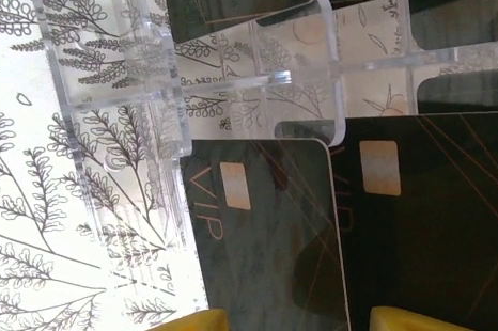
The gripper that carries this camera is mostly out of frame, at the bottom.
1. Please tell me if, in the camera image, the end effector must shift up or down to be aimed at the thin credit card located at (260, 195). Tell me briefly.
In the picture, up.
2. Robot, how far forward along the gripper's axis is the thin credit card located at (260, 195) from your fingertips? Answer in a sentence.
That'd be 20 millimeters.
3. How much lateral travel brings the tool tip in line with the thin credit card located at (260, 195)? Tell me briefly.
Best guess: 9 millimeters to the left.
